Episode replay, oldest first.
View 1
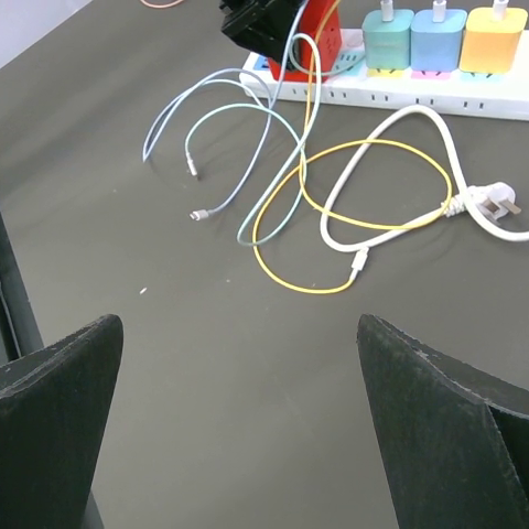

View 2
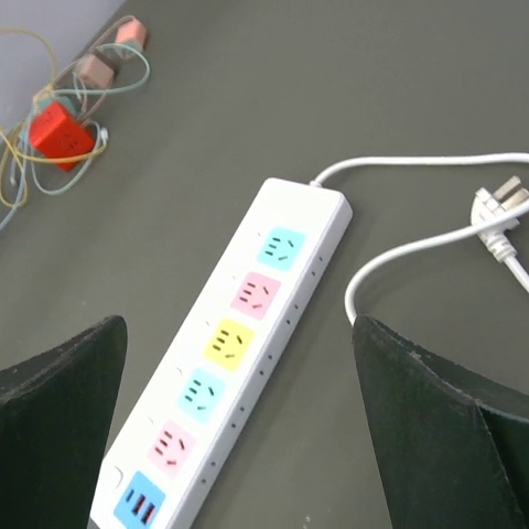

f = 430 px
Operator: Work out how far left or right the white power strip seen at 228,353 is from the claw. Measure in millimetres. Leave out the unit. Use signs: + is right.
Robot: -12
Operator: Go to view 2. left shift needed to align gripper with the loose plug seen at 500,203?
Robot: no
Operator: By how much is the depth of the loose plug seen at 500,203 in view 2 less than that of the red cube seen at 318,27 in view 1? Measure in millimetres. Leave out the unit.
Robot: 103
